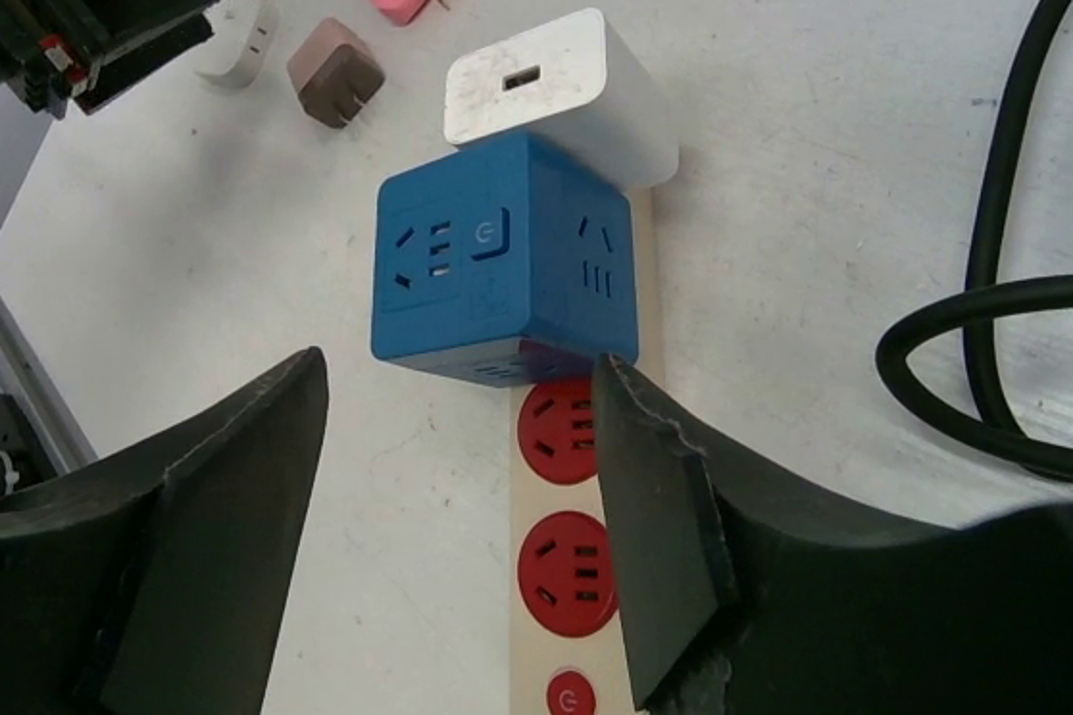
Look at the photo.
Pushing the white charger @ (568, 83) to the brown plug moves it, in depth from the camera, farther
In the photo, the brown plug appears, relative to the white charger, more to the left.
